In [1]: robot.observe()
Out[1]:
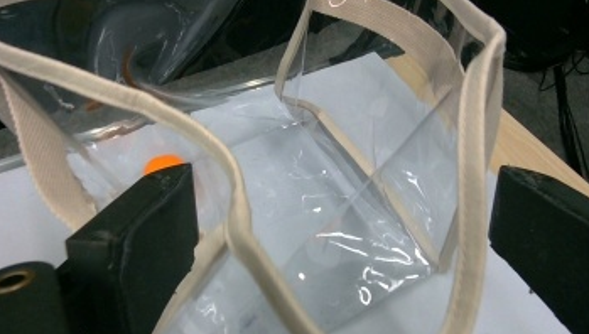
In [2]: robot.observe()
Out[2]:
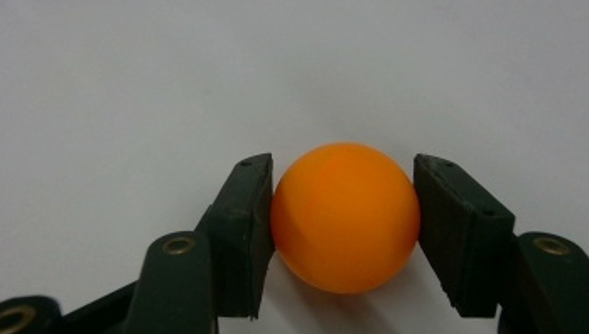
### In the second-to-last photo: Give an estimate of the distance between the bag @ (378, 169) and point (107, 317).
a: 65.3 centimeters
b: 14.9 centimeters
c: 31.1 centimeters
c

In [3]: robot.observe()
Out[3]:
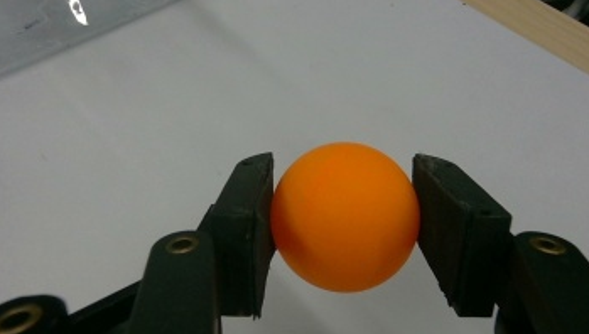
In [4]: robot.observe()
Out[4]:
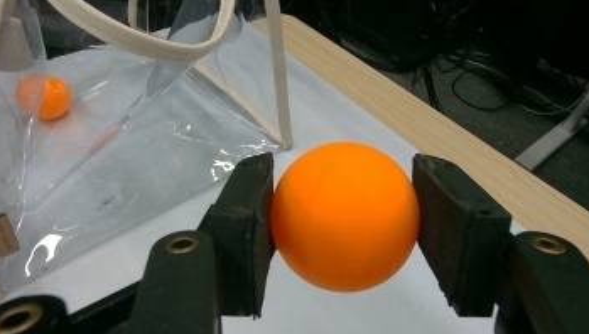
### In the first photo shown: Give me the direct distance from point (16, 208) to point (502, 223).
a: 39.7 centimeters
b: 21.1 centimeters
a

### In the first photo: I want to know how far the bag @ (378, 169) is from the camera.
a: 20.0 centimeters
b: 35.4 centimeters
b

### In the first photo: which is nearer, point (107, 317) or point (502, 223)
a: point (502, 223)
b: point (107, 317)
b

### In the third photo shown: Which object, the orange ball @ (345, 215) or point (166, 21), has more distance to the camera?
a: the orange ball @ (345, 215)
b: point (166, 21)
b

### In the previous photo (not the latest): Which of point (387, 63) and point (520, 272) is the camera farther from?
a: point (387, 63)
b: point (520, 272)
a

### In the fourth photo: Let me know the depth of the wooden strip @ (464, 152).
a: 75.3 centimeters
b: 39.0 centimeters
b

